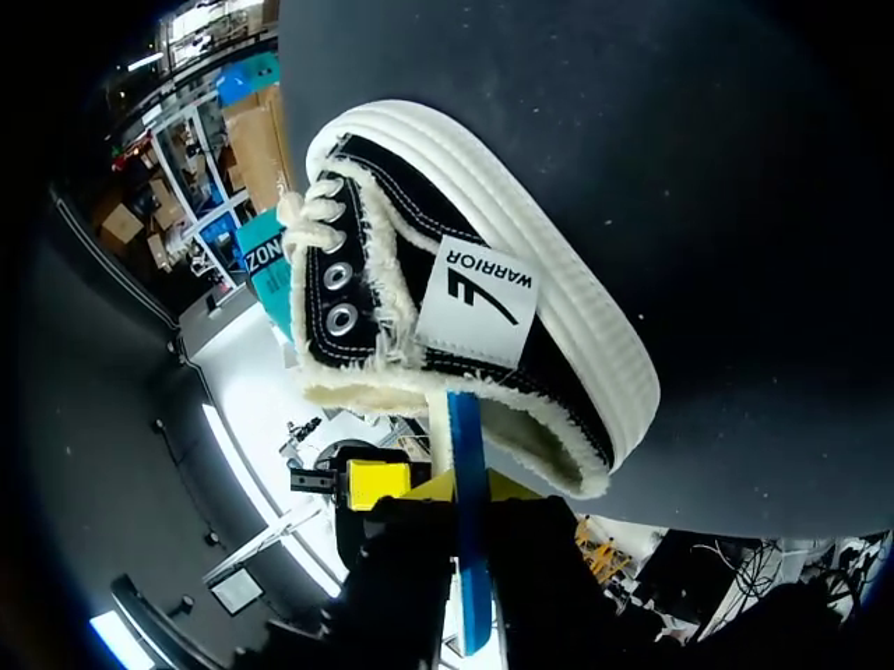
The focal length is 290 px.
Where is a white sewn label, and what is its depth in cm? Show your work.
Position in the image: (479, 306)
Edge pixels: (426, 287), (532, 319)
Size in pixels = sqrt((532 - 426)**2 + (319 - 287)**2) = 111 px
Actual size ~ 3.6 cm
Depth = focal length * actual size / size in pixels = 290 * 3.6 / 111 = 9.4 cm
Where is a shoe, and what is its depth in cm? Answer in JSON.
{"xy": [405, 182], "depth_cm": 10.1}
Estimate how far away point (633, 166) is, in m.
0.067
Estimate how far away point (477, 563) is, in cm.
7.8
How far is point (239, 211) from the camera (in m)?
2.357
